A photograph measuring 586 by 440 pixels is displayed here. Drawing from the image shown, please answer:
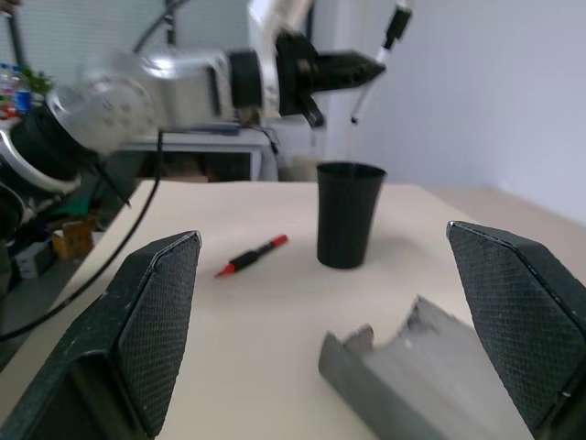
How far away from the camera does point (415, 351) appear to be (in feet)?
1.008

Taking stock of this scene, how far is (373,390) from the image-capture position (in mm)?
230

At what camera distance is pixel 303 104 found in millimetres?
303

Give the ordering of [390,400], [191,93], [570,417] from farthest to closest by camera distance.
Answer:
[191,93], [390,400], [570,417]

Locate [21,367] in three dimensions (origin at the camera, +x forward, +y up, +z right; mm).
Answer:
(270, -111, -201)

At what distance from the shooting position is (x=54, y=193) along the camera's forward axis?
30.2 cm

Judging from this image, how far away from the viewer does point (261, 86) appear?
29.6cm

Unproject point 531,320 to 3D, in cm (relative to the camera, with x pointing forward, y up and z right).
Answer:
(6.8, -1.9, 4.6)

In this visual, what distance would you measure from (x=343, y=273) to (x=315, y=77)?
0.225m

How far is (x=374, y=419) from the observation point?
0.233 meters

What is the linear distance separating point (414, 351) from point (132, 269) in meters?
0.293

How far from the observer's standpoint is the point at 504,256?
0.076 m

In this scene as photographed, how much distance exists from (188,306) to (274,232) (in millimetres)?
432

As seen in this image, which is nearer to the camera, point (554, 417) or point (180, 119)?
point (554, 417)

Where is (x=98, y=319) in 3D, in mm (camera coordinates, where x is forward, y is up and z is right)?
(59, -17, -31)

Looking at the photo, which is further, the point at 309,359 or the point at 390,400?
the point at 309,359

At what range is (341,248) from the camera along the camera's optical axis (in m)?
0.424

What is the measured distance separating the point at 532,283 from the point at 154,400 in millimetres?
74

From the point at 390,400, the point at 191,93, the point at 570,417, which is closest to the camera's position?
the point at 570,417

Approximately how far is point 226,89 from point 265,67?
37mm

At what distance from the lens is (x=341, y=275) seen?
424 mm

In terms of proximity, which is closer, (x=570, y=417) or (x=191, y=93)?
(x=570, y=417)

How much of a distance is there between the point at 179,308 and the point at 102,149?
260 mm
